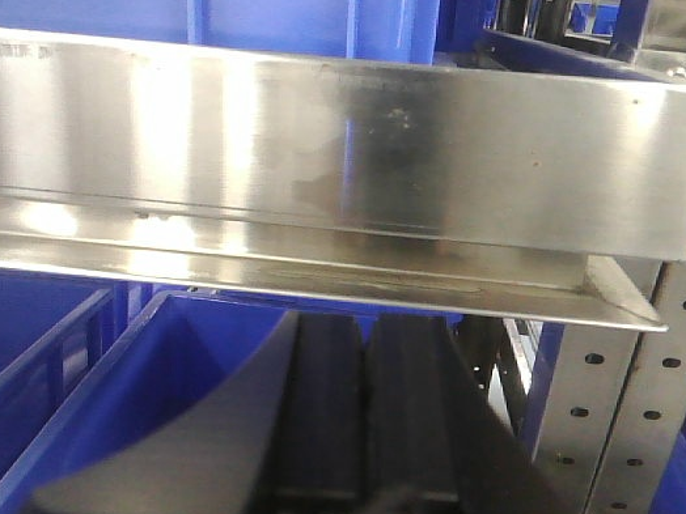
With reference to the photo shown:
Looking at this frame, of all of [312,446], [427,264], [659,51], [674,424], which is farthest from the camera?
[674,424]

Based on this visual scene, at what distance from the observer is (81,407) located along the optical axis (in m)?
0.69

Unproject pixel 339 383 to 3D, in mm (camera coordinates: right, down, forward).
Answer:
(0, 19, 97)

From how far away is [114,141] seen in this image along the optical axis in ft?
0.81

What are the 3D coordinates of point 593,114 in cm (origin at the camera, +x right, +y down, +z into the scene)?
(9.1, -5.2, 23.1)

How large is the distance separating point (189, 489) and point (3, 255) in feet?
0.79

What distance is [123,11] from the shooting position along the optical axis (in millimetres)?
238

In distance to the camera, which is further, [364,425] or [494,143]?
[494,143]

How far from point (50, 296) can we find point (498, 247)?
81.3 cm

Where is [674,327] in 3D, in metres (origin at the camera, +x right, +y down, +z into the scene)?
(0.220, 0.047, 0.433)

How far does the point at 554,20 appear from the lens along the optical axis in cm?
80.7

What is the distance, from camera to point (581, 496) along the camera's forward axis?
0.52 meters

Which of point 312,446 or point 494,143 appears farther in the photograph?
point 494,143

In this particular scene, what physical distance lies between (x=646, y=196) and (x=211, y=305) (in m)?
0.76

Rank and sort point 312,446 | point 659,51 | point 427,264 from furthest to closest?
point 659,51, point 427,264, point 312,446

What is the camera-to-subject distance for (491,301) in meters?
0.27

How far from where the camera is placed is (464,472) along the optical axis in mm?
76

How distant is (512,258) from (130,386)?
2.125ft

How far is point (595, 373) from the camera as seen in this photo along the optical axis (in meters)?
0.45

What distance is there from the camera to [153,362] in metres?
0.90

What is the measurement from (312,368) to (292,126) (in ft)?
0.50

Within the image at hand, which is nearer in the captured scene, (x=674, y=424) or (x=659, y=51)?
(x=659, y=51)

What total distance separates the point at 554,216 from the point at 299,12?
12.3cm
